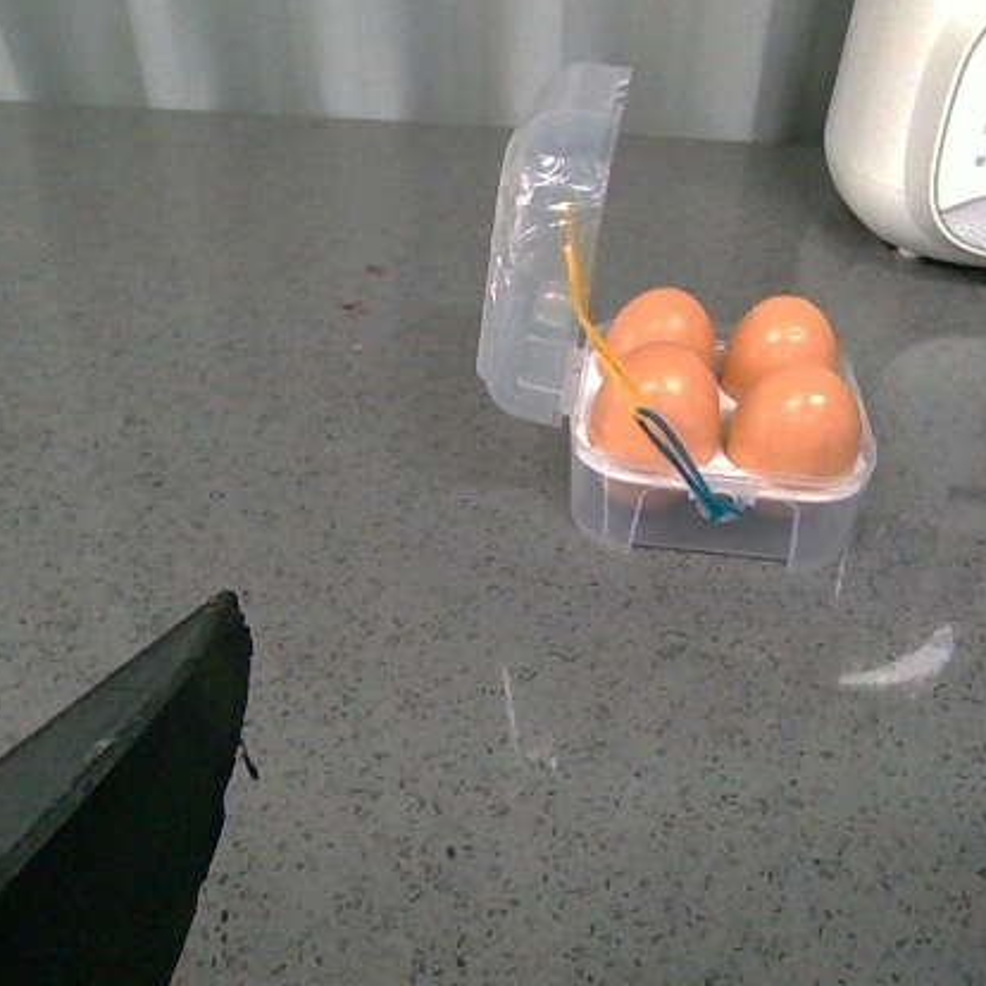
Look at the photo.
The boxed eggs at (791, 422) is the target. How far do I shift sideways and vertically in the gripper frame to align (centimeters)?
6.6 centimeters to the right, then 7.6 centimeters down.
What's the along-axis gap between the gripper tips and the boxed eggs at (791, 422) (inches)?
Around 7.0 inches.
